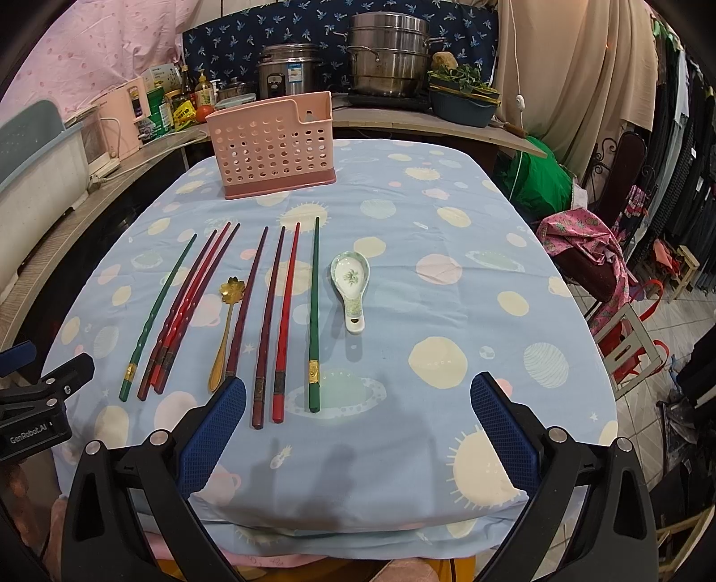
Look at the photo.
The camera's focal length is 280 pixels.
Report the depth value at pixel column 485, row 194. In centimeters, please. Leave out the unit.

40.7

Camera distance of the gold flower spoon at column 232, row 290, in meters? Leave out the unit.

0.251

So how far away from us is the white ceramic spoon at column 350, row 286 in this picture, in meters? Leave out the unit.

0.260

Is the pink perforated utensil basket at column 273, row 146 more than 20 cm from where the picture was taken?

Yes.

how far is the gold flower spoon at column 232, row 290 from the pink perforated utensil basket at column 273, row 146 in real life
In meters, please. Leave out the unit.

0.234

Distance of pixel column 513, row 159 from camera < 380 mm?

No.

